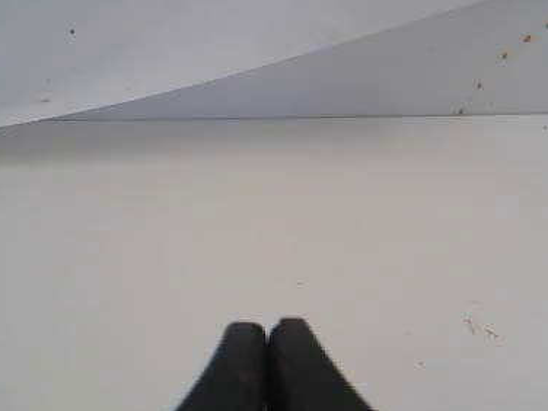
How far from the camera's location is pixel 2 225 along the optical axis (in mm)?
511

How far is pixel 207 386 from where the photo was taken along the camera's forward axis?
0.317 feet

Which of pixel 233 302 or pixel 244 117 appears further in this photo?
pixel 244 117

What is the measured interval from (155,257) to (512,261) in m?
0.239

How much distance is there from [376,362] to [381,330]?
28mm

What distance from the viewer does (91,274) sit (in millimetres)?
462

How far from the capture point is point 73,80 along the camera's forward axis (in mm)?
593

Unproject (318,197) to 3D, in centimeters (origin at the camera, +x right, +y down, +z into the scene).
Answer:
(3.4, -0.6, 55.4)

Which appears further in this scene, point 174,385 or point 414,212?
point 414,212

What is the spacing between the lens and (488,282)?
1.526ft

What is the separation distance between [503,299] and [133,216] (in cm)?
26.1

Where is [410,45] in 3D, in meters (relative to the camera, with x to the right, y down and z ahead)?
(0.119, -0.140, 0.634)

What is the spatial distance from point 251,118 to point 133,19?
156mm

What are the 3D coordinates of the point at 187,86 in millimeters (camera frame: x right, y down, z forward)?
(-74, -101, 609)

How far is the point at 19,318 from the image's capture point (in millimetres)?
423

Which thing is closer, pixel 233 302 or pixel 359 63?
pixel 233 302

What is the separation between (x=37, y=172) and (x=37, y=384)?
0.244m

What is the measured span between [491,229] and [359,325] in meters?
0.152

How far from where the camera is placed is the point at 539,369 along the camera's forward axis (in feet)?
1.304

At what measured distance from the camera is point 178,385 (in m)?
0.379

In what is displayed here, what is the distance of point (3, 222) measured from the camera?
0.514 meters
